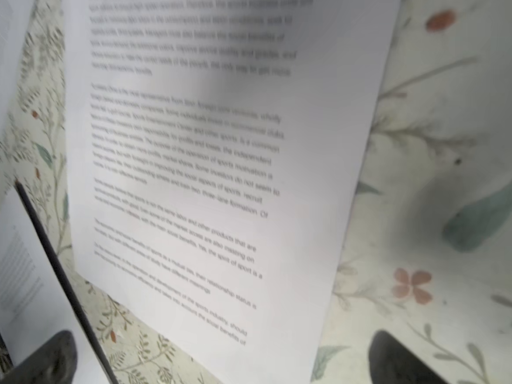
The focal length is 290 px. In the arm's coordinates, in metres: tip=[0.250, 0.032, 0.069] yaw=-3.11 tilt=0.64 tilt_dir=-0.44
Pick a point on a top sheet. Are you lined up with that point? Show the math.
Top sheet: pixel (228, 29)
Spot straight below the gripper: (290, 268)
Gap right in the picture ~ -0.033 m
Gap up in the picture ~ 0.107 m
Picture right, in the arm's axes = (cos(yaw), sin(yaw)) = (cos(-3.11), sin(-3.11)) = (-1.000, -0.032)
Picture up, in the arm's axes = (-sin(yaw), cos(yaw)) = (0.032, -1.000)
Move = gap right * picture right + gap up * picture up = -0.033 * (-1.000, -0.032) + 0.107 * (0.032, -1.000) = (0.036, -0.106) m
Target = tip + move = (0.250, 0.032) + (0.036, -0.106) = (0.286, -0.074) m
Length of the move = sqrt(0.036**2 + (-0.106)**2) = 0.112 m
Lined up (within 0.02 m)? 0.112 >= 0.02, so no
